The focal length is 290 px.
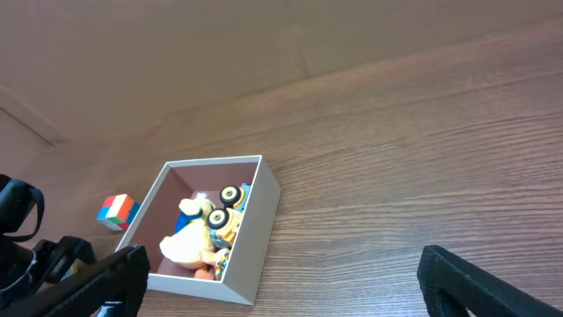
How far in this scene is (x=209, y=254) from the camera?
1.346 feet

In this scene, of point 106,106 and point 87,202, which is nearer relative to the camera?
point 87,202

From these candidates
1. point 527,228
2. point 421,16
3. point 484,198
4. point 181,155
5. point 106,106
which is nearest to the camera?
point 527,228

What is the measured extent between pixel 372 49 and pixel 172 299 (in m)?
0.616

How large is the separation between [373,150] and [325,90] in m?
0.216

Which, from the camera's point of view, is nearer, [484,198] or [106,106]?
[484,198]

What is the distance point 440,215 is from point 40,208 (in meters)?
0.583

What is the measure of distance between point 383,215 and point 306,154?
0.599 ft

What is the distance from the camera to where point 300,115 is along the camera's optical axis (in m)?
0.613

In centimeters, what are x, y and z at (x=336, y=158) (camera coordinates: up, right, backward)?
(-0.3, 10.1, -50.0)

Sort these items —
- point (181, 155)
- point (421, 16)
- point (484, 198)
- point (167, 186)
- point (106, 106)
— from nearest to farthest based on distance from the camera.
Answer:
point (484, 198) → point (167, 186) → point (421, 16) → point (181, 155) → point (106, 106)

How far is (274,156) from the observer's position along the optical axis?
0.558 metres

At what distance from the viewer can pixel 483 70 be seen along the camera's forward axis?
0.520 meters

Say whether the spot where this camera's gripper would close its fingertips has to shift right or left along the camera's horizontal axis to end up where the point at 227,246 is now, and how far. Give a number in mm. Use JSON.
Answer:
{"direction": "left", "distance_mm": 75}

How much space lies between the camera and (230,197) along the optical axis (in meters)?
0.438

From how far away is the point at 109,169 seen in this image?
0.735 m

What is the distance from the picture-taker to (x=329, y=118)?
1.893ft

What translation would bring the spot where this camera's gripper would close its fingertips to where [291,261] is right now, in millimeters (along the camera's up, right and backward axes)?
(-112, 18, -309)

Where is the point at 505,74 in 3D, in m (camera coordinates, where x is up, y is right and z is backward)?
(0.146, 0.398, -0.496)

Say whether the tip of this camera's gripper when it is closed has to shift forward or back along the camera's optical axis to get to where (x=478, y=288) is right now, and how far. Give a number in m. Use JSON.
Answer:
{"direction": "back", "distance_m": 0.029}

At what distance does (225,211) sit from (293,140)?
215mm

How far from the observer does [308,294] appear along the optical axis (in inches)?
14.44

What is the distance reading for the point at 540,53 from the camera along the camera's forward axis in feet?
1.640

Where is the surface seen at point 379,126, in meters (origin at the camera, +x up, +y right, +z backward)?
(0.056, 0.182, -0.517)

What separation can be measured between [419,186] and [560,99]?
255 mm

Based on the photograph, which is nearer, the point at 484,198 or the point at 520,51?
the point at 484,198

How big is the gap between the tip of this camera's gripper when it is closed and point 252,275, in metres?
0.315
